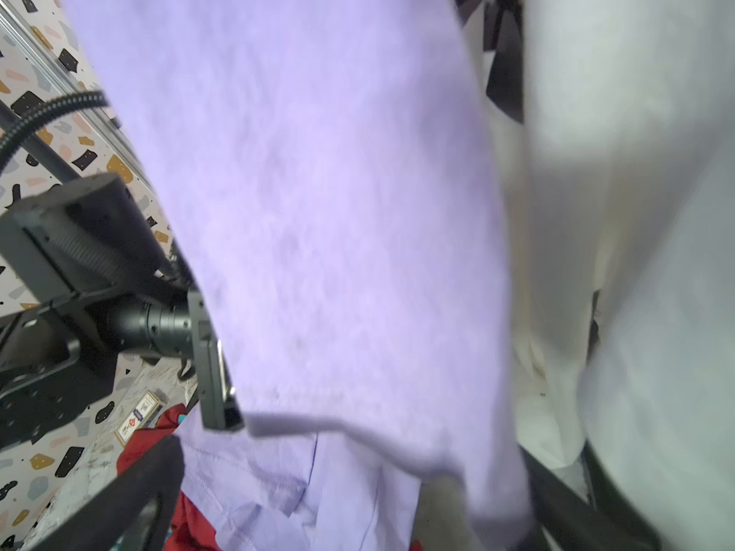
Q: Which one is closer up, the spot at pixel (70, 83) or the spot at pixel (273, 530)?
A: Of the spot at pixel (70, 83) and the spot at pixel (273, 530), the lower depth value goes to the spot at pixel (273, 530).
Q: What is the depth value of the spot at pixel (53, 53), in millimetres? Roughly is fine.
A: Judging by eye, the spot at pixel (53, 53) is 574 millimeters from the camera.
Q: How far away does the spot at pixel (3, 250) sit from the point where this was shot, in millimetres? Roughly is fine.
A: From where the picture was taken, the spot at pixel (3, 250) is about 150 millimeters away.
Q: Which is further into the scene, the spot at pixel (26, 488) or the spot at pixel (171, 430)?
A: For the spot at pixel (26, 488) versus the spot at pixel (171, 430), the deeper object is the spot at pixel (26, 488).
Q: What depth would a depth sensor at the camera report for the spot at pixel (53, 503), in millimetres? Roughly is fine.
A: The spot at pixel (53, 503) sits 524 millimeters from the camera.
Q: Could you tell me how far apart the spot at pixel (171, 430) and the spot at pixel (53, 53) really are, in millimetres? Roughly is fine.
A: The real-world distance between the spot at pixel (171, 430) and the spot at pixel (53, 53) is approximately 765 millimeters.
